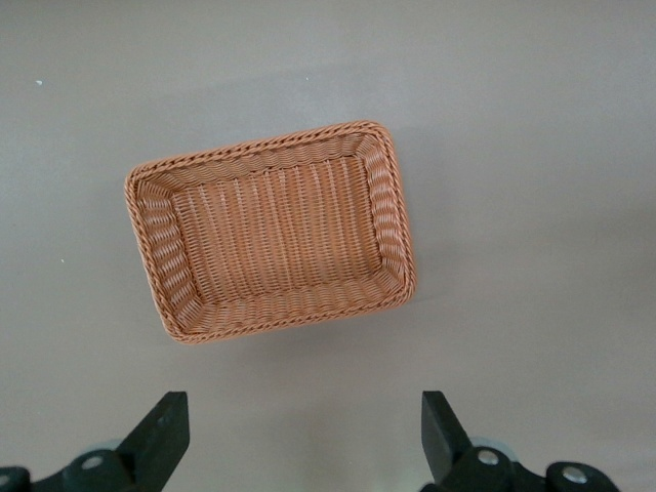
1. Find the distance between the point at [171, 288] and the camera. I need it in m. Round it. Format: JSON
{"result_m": 0.54}
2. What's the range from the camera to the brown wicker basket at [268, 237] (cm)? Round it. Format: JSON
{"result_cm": 56}
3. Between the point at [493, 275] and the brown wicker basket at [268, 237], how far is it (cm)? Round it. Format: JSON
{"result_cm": 33}
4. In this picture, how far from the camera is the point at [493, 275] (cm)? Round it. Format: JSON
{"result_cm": 58}
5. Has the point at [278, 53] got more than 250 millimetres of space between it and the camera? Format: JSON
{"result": true}
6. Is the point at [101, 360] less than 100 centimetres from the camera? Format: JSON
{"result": true}
